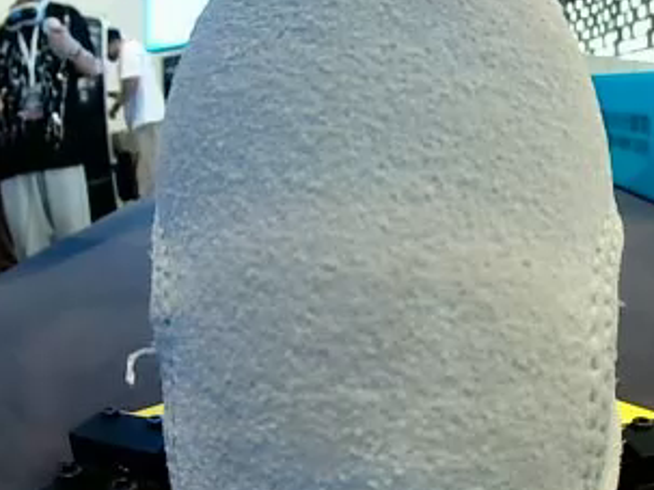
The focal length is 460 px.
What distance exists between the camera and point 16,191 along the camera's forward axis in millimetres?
1564

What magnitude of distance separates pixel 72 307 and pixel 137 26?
4.291m

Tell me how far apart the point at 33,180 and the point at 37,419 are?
6.206 feet

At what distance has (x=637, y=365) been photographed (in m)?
0.152

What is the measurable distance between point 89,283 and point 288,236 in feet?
1.028

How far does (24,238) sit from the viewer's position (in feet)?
5.315

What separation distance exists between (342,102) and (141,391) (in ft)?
0.568

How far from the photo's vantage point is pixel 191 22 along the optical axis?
1696mm

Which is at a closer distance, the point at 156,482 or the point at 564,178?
the point at 564,178

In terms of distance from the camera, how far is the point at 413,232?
0.155ft

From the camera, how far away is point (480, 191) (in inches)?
1.86

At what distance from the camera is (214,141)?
0.178ft

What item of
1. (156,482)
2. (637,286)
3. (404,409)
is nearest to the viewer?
(404,409)

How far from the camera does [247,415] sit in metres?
0.049

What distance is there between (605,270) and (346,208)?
3.3cm

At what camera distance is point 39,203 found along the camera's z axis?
1678mm

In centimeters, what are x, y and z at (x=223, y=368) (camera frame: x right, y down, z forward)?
(-1.2, 1.4, 5.1)

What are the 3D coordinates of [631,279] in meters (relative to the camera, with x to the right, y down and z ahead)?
(0.182, 0.023, 0.230)

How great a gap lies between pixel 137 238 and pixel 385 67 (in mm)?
420

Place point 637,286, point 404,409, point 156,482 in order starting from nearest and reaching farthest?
1. point 404,409
2. point 156,482
3. point 637,286

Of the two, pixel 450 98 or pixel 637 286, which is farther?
pixel 637 286

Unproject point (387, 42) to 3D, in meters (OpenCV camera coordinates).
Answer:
(0.007, -0.024, 0.049)

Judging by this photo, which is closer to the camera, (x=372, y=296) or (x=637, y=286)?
(x=372, y=296)
